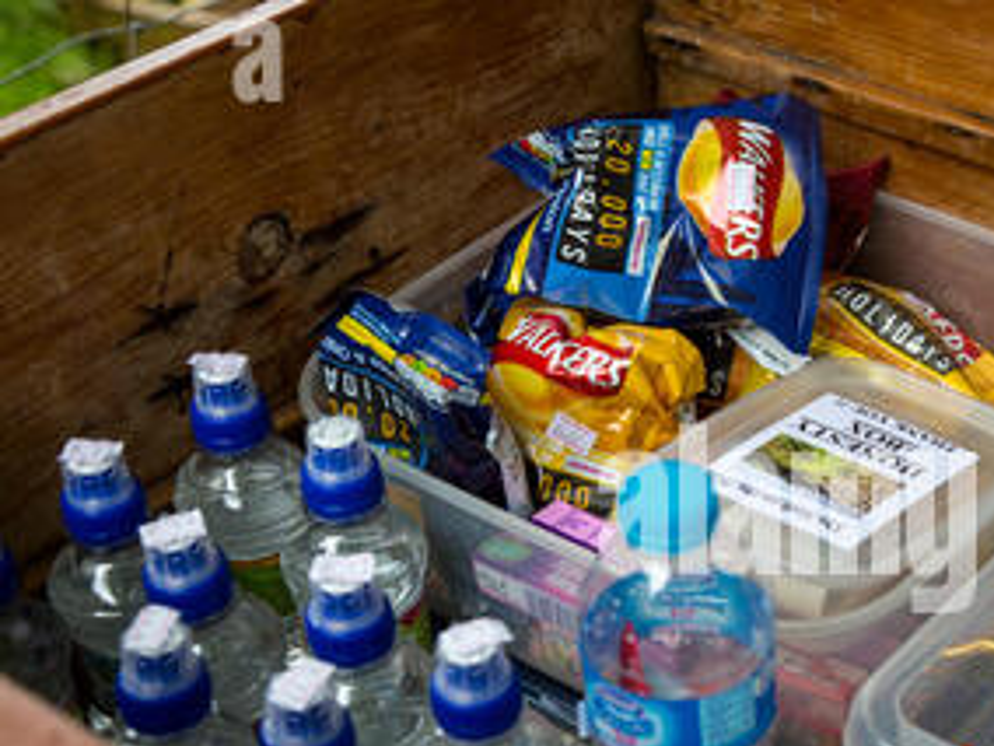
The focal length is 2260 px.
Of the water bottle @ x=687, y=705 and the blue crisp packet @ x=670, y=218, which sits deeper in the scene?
the blue crisp packet
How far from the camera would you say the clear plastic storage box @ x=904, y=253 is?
108.8 cm
